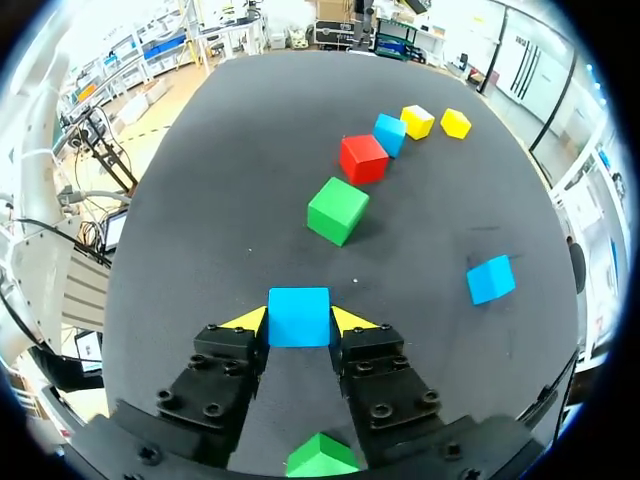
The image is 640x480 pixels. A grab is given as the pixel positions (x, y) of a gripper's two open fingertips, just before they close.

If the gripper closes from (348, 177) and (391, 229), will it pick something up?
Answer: No

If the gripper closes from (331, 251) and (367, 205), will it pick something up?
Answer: Yes

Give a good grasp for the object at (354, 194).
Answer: [[305, 200], [367, 235]]

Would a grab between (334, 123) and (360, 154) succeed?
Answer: No

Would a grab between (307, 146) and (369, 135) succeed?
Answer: No

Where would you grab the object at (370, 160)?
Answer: [[325, 174], [389, 157]]

